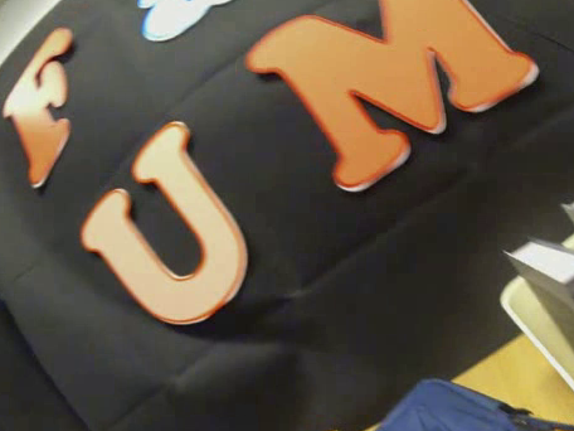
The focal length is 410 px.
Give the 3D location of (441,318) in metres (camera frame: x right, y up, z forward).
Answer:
(0.252, -0.197, 0.616)

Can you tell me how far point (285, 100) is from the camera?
614 millimetres

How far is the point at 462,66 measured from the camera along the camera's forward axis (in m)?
0.548

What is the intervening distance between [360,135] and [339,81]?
104mm

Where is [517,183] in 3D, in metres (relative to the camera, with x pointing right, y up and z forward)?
(0.358, 0.065, 0.557)

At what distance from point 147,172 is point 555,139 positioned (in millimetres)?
691

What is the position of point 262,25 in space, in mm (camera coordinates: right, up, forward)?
(-69, 355, 614)

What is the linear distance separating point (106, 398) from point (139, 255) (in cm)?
39.6

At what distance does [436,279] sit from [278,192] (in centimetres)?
30.0

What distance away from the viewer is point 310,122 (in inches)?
24.02

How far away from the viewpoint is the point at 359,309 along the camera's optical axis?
0.648 m

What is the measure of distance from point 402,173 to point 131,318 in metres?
0.595

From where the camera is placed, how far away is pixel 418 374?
64.0 cm

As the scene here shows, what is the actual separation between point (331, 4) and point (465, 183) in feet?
1.344

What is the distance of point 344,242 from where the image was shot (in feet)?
2.063

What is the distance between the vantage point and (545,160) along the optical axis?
0.541 meters

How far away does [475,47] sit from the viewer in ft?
1.770

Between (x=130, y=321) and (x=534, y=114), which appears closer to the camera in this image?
(x=534, y=114)

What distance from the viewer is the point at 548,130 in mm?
535
